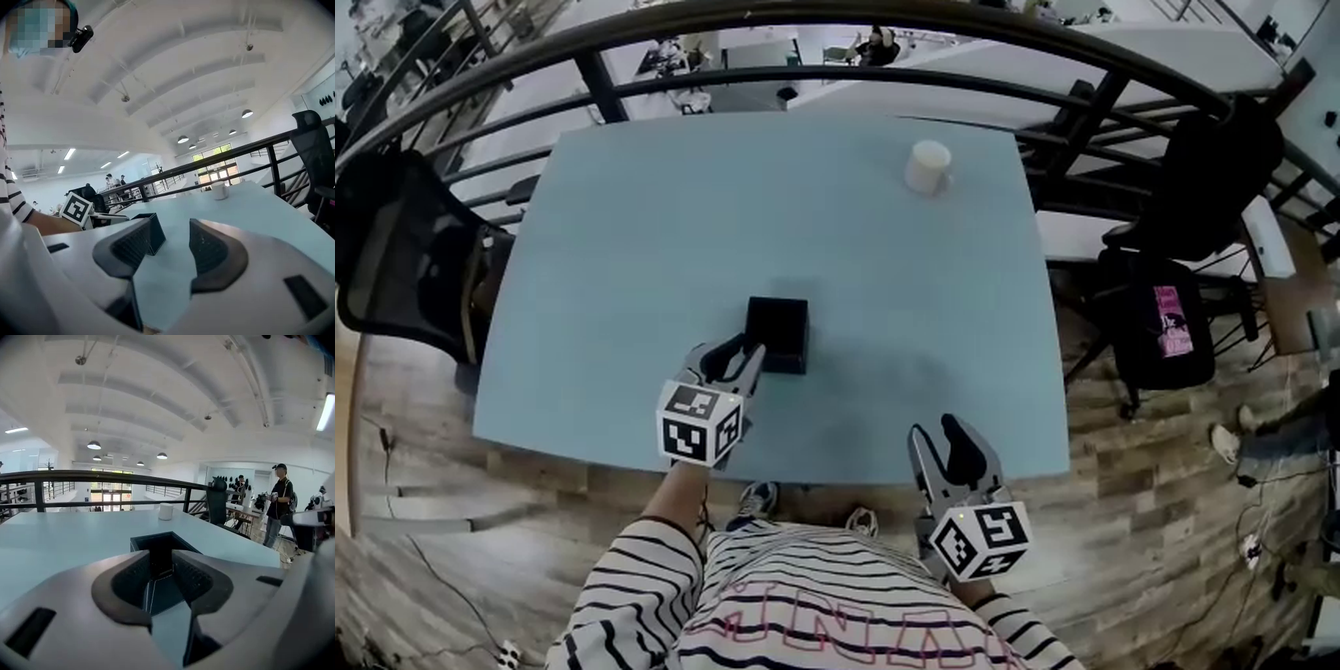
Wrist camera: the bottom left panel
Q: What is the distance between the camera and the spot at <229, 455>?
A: It's about 146.5in away.
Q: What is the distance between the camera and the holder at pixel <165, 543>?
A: It's about 7.5in away.
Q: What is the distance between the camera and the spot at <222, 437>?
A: It's about 148.7in away.
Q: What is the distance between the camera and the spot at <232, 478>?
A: It's about 197.6in away.
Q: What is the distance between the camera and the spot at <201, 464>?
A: It's about 226.4in away.
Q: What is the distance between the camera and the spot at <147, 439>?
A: It's about 209.7in away.
